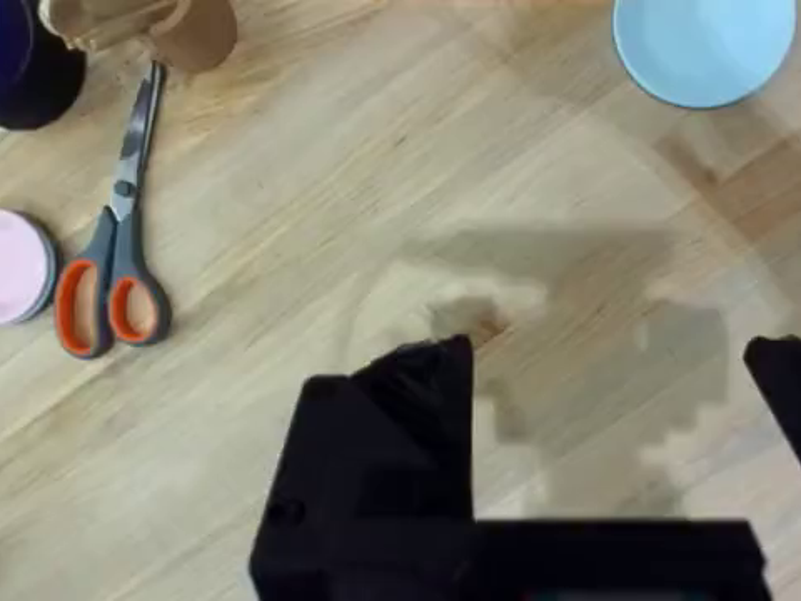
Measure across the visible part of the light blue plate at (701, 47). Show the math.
Real size ≈ 10.5 cm
Edges: (619, 54), (786, 54)
Size in pixels = 786 - 619 = 167 px
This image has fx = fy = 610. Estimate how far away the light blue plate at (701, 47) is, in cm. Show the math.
Depth = focal length × real size / size in pixels = 610 × 10.5 / 167 = 38.4 cm
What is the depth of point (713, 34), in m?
0.395
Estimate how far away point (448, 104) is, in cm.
41.2
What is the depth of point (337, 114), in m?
0.417
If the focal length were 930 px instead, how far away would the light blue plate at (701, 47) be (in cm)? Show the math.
Depth = focal length × real size / size in pixels = 930 × 10.5 / 167 = 58.5 cm
